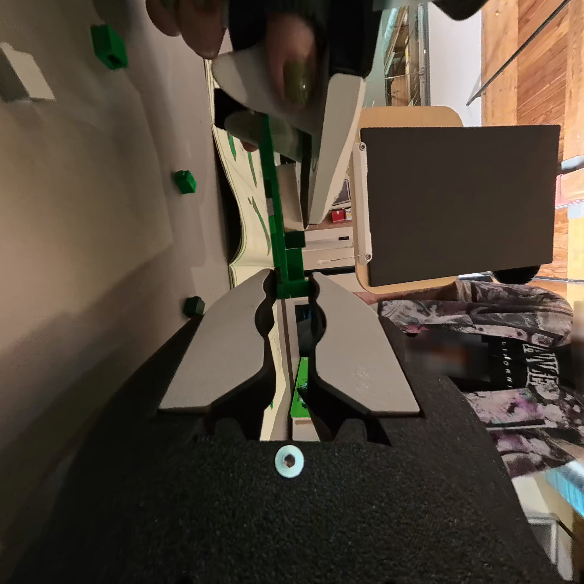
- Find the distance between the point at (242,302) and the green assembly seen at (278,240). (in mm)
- 36 mm
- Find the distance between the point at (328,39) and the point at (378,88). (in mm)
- 4769 mm
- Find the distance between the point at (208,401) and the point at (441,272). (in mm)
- 552 mm
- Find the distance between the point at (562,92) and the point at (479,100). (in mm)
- 919 mm
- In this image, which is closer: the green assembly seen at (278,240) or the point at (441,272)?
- the green assembly seen at (278,240)
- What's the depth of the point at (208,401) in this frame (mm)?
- 64 mm
